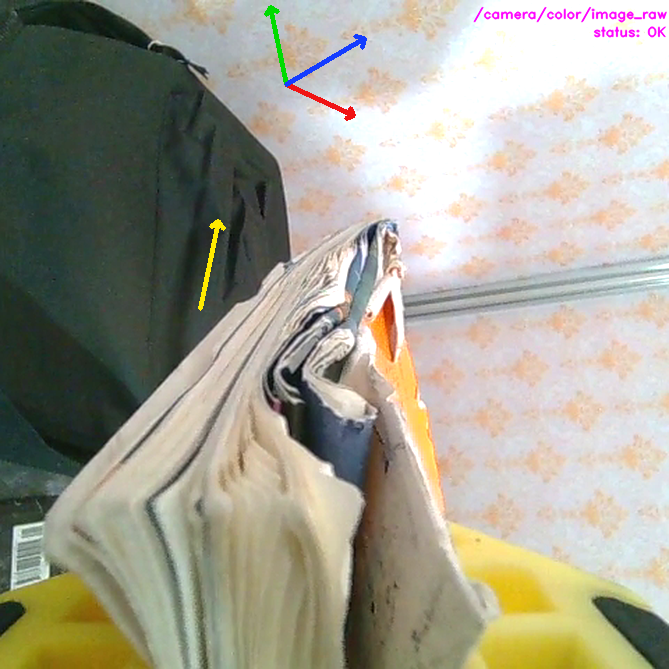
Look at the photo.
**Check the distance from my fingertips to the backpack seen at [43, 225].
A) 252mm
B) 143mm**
A

